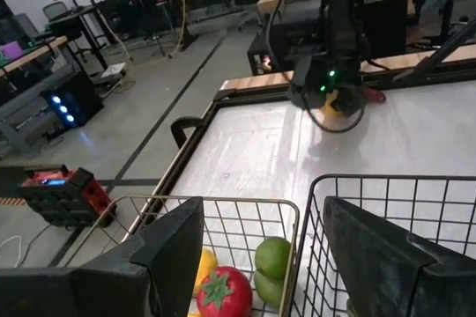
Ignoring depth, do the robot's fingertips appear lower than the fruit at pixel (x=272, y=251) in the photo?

No.

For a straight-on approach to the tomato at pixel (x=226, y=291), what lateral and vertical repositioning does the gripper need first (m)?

Before approaching the tomato at pixel (x=226, y=291), the arm must first move 0.024 m to the left and 0.200 m down.

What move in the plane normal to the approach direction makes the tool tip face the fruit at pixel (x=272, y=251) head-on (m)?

The alignment correction needed for the fruit at pixel (x=272, y=251) in the gripper's own frame is 0.032 m to the right and 0.164 m down.

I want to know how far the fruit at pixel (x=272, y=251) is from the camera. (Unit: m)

Seen from the camera, the fruit at pixel (x=272, y=251) lies at a depth of 0.344 m.

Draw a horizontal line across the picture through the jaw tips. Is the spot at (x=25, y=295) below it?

Yes.

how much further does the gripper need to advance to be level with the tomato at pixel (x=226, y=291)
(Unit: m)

Depth-wise, along the approach, the tomato at pixel (x=226, y=291) lies in front of the fingers by 0.163 m.

